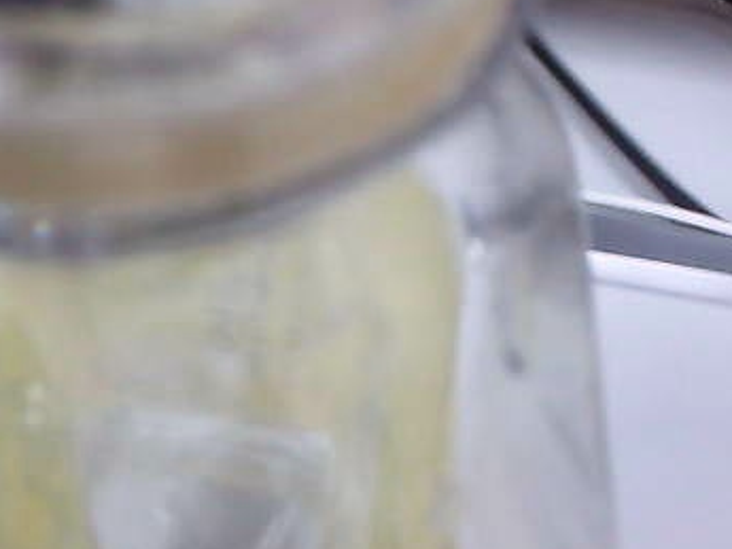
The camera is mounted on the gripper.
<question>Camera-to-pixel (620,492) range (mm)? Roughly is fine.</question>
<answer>223mm</answer>
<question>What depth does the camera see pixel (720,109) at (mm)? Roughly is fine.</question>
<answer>329mm</answer>
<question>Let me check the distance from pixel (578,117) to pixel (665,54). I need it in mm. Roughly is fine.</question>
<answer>61mm</answer>
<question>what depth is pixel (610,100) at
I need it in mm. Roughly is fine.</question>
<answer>323mm</answer>
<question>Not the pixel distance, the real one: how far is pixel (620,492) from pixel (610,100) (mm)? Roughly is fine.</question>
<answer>148mm</answer>
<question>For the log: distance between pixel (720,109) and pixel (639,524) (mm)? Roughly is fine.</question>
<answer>167mm</answer>
